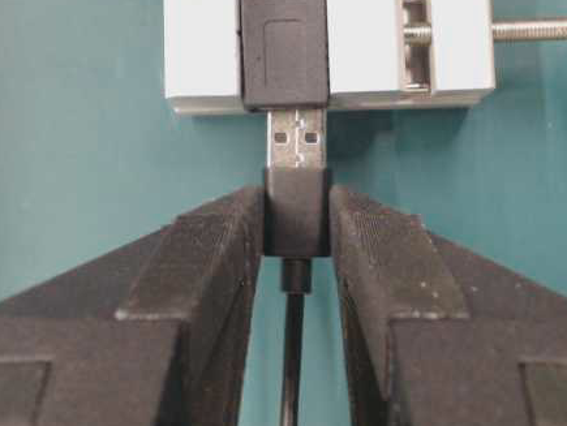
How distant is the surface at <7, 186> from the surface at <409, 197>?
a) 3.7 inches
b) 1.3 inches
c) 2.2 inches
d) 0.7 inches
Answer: a)
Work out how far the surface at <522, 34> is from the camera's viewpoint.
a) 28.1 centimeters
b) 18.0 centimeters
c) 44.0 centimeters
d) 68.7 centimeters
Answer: b)
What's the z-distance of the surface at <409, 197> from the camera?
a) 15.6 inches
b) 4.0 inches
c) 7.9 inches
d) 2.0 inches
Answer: c)
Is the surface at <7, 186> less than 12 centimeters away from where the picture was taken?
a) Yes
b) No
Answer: b)
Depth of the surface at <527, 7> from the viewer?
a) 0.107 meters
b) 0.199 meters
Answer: b)
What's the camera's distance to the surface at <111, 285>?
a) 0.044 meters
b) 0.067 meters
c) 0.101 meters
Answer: c)
